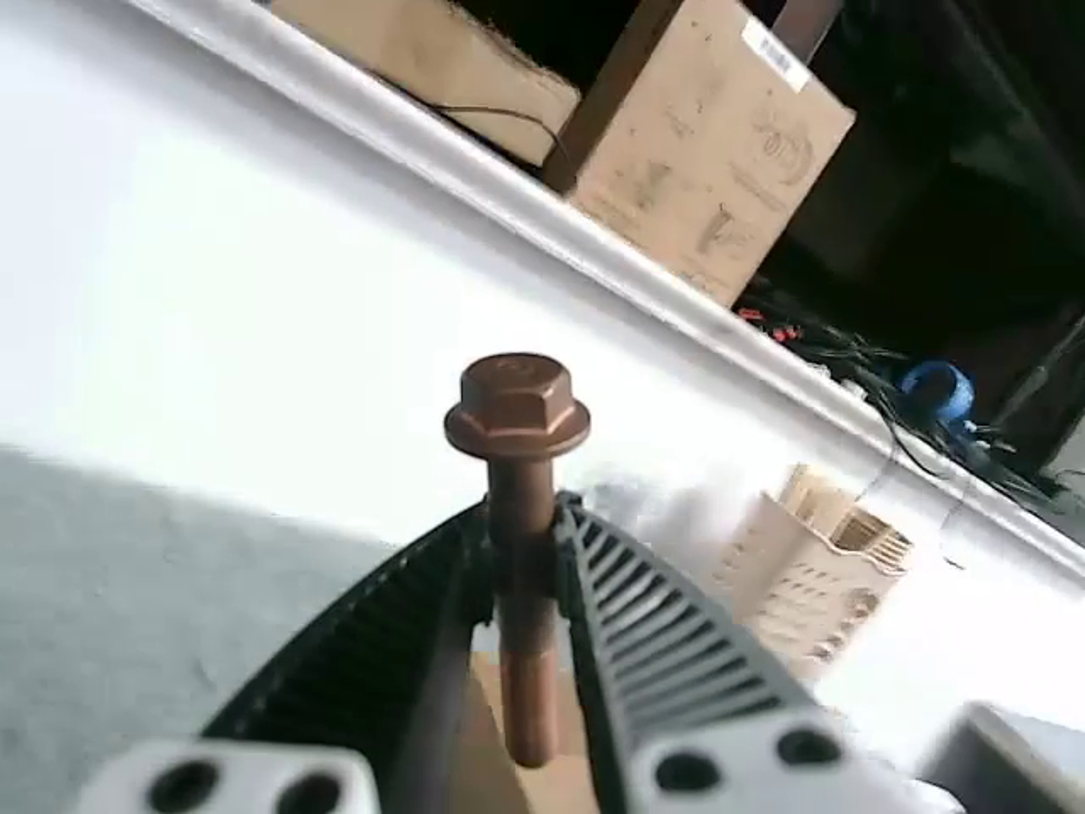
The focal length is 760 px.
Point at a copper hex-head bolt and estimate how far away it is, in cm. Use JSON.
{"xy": [517, 416], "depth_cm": 10.5}
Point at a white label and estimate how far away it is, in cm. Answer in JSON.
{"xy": [758, 38], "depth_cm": 52.1}
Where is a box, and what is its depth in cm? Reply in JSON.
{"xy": [702, 136], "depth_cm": 53.0}
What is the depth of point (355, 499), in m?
0.510
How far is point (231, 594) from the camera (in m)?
0.393
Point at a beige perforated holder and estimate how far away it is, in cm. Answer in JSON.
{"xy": [811, 563], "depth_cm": 56.4}
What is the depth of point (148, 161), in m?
0.380
